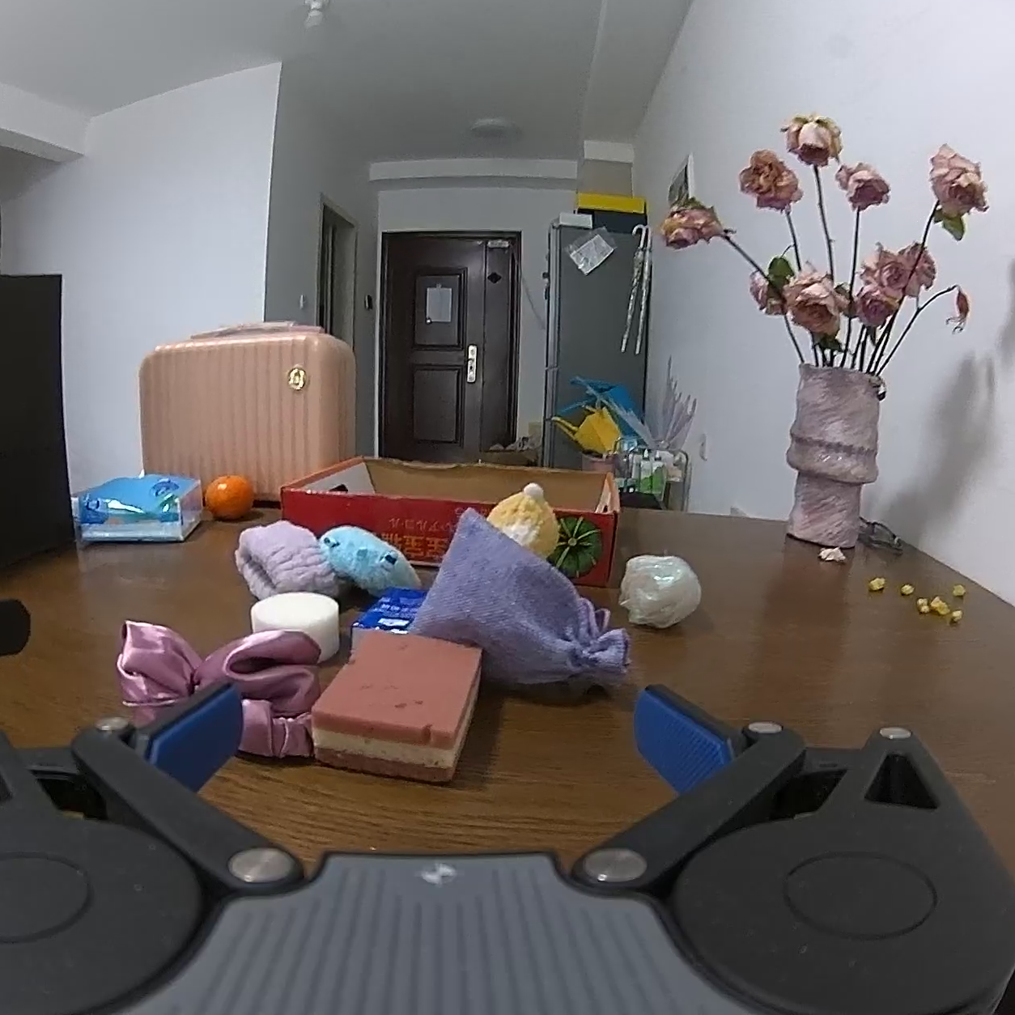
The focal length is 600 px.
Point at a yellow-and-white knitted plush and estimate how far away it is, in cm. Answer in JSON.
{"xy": [524, 518], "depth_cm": 43.7}
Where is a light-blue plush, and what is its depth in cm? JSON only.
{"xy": [368, 562], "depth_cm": 46.4}
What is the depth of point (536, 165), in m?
4.060
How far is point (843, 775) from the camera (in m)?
0.073
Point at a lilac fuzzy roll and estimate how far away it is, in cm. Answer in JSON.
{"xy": [282, 562], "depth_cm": 45.3}
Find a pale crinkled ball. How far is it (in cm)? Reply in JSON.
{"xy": [662, 591], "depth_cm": 43.2}
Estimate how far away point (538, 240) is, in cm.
447.3
